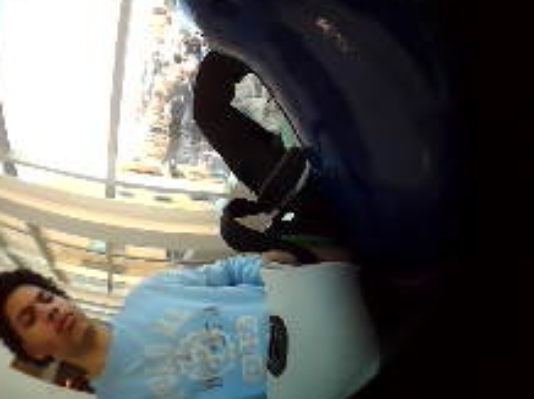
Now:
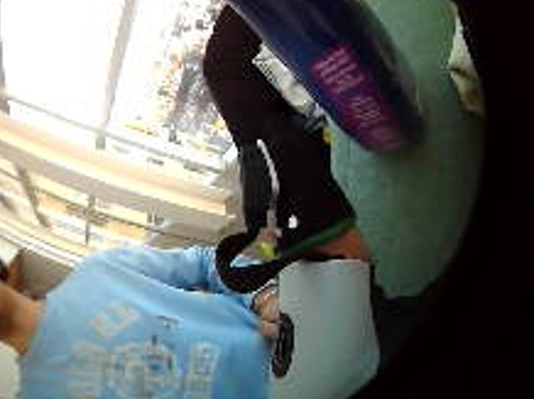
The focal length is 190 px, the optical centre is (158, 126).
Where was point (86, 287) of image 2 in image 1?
[141, 305]
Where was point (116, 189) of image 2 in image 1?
[134, 230]
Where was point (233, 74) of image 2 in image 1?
[216, 116]
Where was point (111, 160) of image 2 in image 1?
[124, 204]
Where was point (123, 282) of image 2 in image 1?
[168, 294]
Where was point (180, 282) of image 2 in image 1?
[211, 287]
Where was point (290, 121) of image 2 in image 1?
[267, 142]
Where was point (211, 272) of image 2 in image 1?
[234, 273]
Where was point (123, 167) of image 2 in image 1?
[136, 209]
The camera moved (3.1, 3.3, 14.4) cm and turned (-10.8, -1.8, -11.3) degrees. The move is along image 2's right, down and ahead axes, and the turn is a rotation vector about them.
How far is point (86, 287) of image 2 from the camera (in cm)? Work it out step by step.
In image 1: (141, 305)
Lens distortion: too large to triangulate
Depth by eye: about 28.6 cm
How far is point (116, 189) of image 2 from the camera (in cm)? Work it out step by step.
In image 1: (134, 230)
Lens distortion: too large to triangulate
Depth by eye: about 122.8 cm
